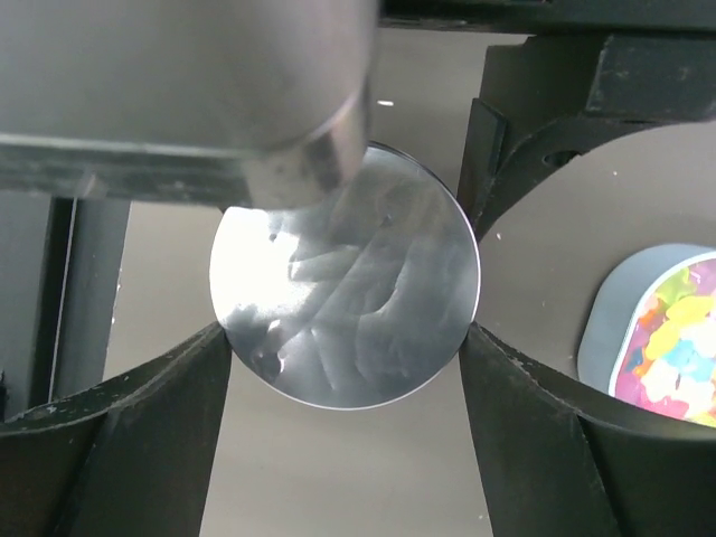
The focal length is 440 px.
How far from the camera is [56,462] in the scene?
51mm

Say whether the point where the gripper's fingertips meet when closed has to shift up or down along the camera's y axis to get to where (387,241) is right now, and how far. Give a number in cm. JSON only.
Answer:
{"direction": "up", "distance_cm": 2.9}

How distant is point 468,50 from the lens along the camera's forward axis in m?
0.22

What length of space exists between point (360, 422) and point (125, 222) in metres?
0.18

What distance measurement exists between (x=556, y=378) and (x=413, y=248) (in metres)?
0.06

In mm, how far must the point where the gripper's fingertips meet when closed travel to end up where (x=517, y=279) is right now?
127

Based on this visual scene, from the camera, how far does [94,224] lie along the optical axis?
25.1 centimetres

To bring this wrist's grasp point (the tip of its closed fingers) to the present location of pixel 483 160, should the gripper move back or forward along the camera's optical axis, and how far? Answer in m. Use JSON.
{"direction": "back", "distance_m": 0.021}

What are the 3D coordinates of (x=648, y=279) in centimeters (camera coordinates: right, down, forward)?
(13.3, 0.3, 19.9)

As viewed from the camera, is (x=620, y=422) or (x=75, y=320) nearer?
(x=620, y=422)

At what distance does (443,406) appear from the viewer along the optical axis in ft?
0.82

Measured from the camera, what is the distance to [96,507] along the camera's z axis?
0.06 meters

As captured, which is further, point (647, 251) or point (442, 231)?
point (647, 251)

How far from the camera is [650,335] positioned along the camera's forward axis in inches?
8.69

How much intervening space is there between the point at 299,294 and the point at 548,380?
74 millimetres

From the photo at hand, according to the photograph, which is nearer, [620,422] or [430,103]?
[620,422]

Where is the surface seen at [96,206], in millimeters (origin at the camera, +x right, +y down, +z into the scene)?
(-150, -38, 249)

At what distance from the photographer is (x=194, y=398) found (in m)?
0.09

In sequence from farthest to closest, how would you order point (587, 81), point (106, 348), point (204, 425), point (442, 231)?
point (106, 348) → point (442, 231) → point (204, 425) → point (587, 81)

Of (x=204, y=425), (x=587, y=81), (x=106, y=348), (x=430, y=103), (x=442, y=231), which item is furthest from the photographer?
(x=106, y=348)

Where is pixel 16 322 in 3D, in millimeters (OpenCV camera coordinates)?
(-194, 29, 246)

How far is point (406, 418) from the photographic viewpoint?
0.25 meters

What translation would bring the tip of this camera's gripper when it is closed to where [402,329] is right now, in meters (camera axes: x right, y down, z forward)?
(0.017, -0.002, -0.012)

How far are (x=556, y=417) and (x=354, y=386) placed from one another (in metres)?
0.08

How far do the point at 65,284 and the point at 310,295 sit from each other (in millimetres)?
202

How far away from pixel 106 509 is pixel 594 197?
0.24 metres

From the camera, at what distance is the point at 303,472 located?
26.1 cm
